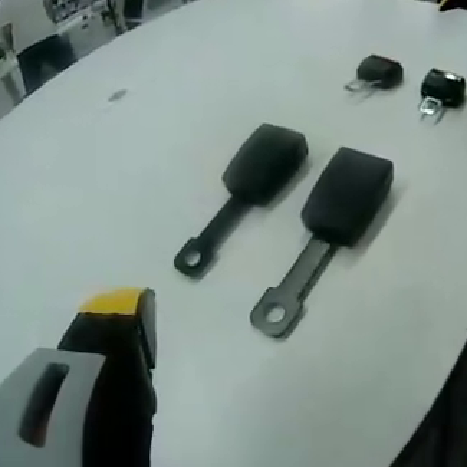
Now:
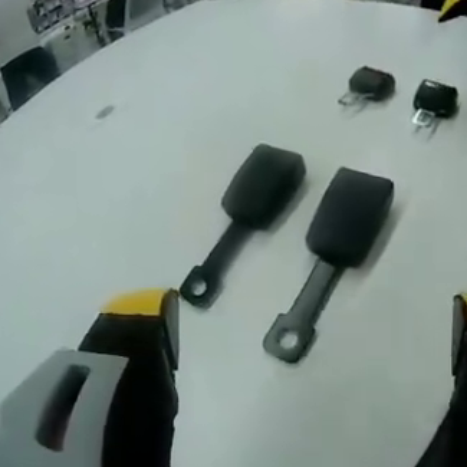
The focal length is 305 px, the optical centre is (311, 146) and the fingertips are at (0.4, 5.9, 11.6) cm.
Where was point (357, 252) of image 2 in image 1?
[352, 230]
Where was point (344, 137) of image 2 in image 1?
[349, 121]
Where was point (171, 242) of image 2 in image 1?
[173, 214]
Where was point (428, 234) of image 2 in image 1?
[428, 218]
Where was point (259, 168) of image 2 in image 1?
[261, 146]
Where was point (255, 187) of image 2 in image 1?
[255, 164]
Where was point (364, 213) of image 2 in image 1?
[362, 192]
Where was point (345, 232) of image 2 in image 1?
[341, 211]
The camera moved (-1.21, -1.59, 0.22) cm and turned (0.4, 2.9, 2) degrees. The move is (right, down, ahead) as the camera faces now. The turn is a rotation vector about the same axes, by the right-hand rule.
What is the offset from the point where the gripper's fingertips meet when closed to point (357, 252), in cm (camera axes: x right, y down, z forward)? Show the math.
Same point in image 1: (352, 230)
Lens distortion: too large to triangulate
Depth ~ 20.3 cm
Right of the camera ~ 3.2 cm
Down from the camera ~ 7.4 cm
From the fingertips = (right, down, depth) - fingertips = (3.2, 7.4, 20.3) - (0.4, 5.9, 11.6) = (2.8, 1.5, 8.7) cm
Between the fingers? no
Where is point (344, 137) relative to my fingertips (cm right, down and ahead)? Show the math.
Same point in image 1: (349, 121)
Lens distortion: small
Without the rotation = (349, 121) rotated by (-0.4, -2.9, -2) degrees = (333, 122)
Parallax in y = 122 - 137 = -15 px
Pixels from centre = 122 - 146 = -24 px
Depth = (focal length * move down - pixels from centre * move ahead) / parallax = (305 * (-1.59) - (-24) * 0.22) / (-15) = (-484.95 - (-5.28)) / (-15) = -479.67 / (-15) = 32.0 cm
Right of the camera = (x - centre x) * depth / focal length = (344 - 311) * 32.0 / 305 = 3.5 cm
Down from the camera = (y - centre y) * depth / focal length = (137 - 146) * 32.0 / 305 = -0.9 cm
From the fingertips = (right, down, depth) - fingertips = (3.5, -0.9, 32.0) - (0.4, 5.9, 11.6) = (3.1, -6.8, 20.4) cm
Between the fingers? no
